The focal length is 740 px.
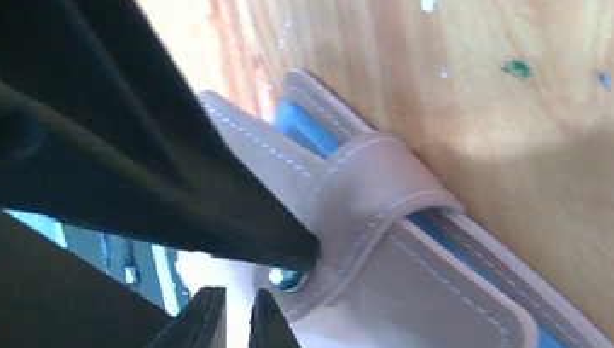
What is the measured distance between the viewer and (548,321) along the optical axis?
134 mm

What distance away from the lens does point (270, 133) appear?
0.168m

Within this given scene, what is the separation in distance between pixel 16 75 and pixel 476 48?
8.3cm

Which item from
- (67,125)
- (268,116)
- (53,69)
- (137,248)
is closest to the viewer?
(67,125)

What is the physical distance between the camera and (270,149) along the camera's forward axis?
0.167 m

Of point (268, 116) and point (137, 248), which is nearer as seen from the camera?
point (268, 116)

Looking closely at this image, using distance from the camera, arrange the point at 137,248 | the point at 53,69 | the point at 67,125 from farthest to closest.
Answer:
the point at 137,248 → the point at 53,69 → the point at 67,125

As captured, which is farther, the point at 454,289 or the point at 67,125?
the point at 454,289

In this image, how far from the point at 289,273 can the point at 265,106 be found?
2.38 inches

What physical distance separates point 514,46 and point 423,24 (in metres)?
0.022

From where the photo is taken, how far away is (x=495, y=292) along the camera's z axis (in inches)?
4.94

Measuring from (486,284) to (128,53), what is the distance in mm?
79

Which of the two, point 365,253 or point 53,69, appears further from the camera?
point 365,253

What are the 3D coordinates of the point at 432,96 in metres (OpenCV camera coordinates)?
(0.025, -0.016, 0.153)

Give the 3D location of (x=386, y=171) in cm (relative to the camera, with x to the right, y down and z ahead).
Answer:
(1.5, 0.0, 14.6)

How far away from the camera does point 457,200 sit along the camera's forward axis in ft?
0.501

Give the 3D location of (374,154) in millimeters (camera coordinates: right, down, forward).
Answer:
(13, -4, 149)

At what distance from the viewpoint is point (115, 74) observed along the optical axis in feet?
0.409

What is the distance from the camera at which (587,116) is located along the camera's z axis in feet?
0.414

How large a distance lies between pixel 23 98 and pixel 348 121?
9.1 cm

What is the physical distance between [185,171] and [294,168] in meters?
0.037

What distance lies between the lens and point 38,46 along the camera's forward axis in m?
0.122

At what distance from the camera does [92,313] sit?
0.151 metres
